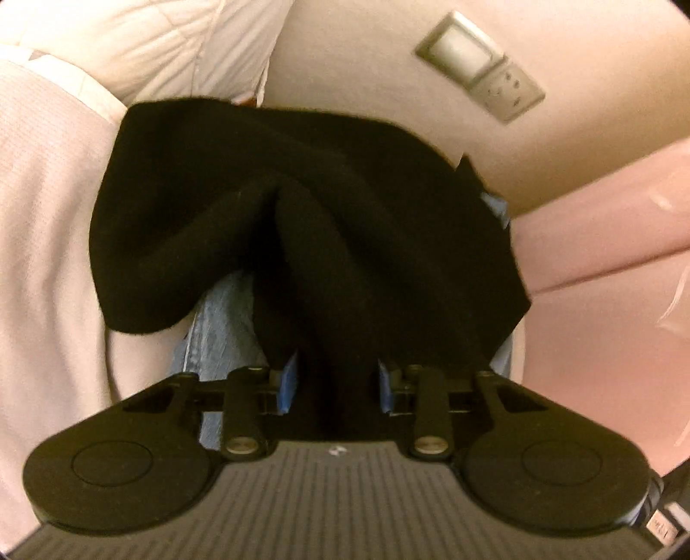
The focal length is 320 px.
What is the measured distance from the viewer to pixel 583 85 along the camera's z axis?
0.30 meters

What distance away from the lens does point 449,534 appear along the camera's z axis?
1.43 inches

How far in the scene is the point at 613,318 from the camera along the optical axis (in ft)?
1.01

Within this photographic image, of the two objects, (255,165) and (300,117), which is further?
(300,117)

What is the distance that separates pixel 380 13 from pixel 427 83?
0.13 m

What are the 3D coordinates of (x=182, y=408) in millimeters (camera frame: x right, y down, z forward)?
(-41, 34, 72)

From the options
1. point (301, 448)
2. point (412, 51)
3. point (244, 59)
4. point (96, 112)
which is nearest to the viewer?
point (301, 448)

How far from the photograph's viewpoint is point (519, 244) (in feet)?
1.64

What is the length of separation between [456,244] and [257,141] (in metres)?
0.25

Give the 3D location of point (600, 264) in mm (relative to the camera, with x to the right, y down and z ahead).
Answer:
(366, -20, 342)

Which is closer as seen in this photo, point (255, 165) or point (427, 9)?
point (255, 165)

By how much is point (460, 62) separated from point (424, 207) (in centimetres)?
22.8

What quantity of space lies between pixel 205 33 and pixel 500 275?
1.421ft

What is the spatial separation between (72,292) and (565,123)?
0.64 metres

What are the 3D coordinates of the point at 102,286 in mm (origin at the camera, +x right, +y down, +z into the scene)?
(-131, 5, 143)

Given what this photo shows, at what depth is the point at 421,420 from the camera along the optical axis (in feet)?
0.23

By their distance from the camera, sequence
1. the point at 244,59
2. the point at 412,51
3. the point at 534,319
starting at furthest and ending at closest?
the point at 534,319, the point at 412,51, the point at 244,59

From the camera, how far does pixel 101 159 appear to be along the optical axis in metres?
0.19

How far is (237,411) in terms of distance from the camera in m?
0.07

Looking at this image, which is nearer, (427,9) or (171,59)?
(171,59)

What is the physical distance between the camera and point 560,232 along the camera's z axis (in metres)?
0.42

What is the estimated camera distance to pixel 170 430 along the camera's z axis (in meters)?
0.06

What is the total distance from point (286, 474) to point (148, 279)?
0.14 meters
